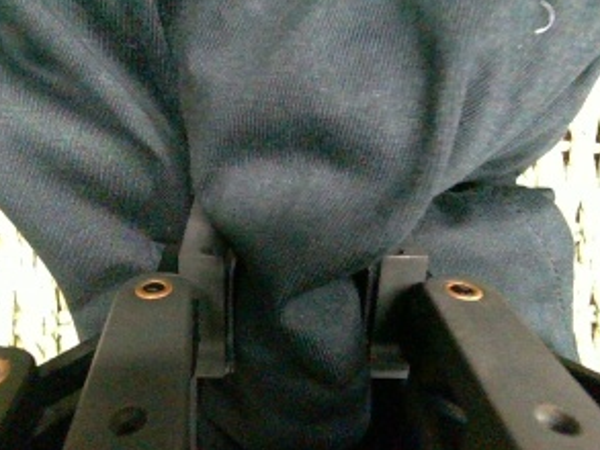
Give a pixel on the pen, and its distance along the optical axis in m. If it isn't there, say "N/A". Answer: N/A
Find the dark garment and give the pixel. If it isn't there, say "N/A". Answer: (304, 131)
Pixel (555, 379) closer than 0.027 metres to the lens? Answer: no
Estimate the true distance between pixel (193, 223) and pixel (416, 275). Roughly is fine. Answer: ~0.04 metres
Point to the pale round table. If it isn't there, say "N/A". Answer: N/A
